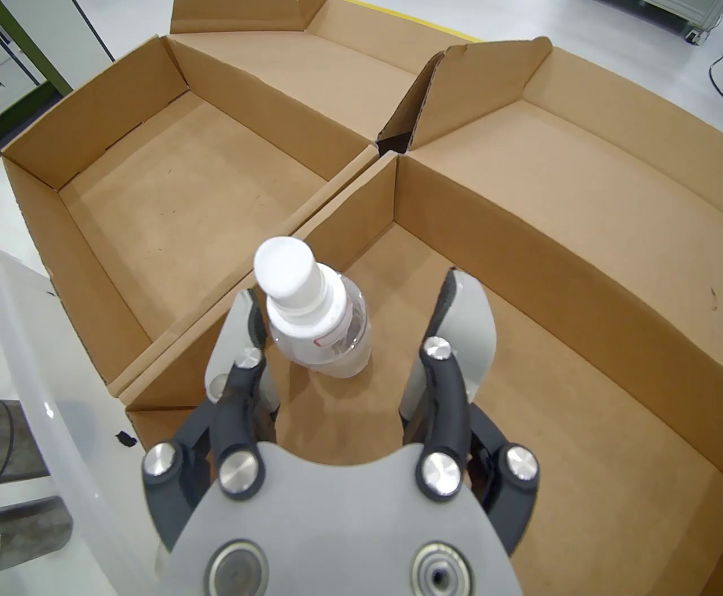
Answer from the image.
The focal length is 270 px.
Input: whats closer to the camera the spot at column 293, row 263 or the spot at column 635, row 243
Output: The spot at column 293, row 263
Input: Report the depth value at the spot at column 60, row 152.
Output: 27.2cm
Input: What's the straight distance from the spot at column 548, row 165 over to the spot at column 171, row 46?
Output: 40.2cm
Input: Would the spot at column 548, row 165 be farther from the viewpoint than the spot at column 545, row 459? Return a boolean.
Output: True
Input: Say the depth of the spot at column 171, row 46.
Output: 28.3cm
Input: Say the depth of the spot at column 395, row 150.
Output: 17.5cm
